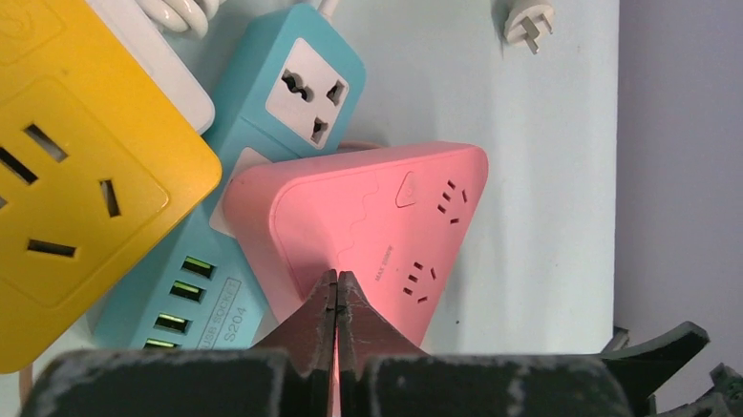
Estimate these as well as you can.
With the white power strip at (131, 26) as the fixed target, is the pink power strip at (364, 212) moved down or up in the image?
up
right or left: where does the white power strip at (131, 26) have to go to get to the pink power strip at (364, 212)?
right
In the camera's frame, what displacement brings the plug at (530, 19) to where the white power strip at (131, 26) is? Give left/right, up/down and forward/back. Use cm. Count right and up and forward as positive.
-20.5, -8.6, -16.3
In camera depth, does carrying the plug to the pink power strip at (364, 212) take it farther from the lens or closer to the lens?
closer
